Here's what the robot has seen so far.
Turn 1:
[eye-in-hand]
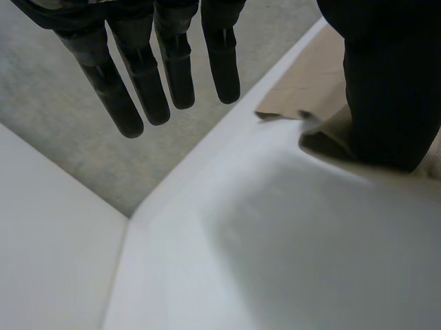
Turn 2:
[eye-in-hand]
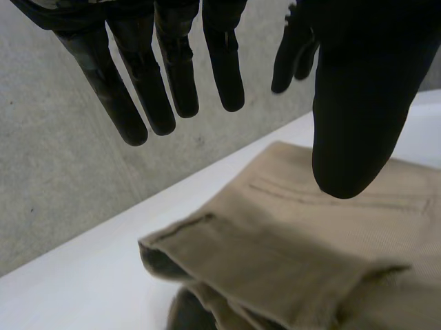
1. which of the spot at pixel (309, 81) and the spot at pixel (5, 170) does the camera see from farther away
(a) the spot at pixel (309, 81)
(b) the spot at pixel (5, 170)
a
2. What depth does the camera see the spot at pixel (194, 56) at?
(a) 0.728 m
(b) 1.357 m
a
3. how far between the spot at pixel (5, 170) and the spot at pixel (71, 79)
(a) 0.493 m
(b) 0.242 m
b
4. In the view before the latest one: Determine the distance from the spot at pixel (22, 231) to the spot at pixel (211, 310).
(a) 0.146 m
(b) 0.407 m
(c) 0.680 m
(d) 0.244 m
d
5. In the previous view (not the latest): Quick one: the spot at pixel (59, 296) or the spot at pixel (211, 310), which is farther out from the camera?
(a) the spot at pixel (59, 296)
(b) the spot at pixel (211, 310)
a
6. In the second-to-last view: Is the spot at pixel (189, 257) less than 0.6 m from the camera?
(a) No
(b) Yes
b
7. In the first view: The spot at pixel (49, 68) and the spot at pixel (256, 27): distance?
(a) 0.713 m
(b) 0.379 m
b
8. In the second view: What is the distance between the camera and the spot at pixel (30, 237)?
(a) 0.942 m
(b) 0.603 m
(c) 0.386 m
b
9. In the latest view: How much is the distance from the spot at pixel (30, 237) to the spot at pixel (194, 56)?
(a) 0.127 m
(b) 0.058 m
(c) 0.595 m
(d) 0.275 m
c
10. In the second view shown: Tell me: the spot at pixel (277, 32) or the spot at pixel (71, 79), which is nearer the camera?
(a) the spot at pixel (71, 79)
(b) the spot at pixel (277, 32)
a
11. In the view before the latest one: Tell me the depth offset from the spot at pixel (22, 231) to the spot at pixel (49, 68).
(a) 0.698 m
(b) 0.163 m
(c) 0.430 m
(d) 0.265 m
b
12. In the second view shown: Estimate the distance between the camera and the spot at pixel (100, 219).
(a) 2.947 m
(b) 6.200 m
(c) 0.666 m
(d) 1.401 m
c
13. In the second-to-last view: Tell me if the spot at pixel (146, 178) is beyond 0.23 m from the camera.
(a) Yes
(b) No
a
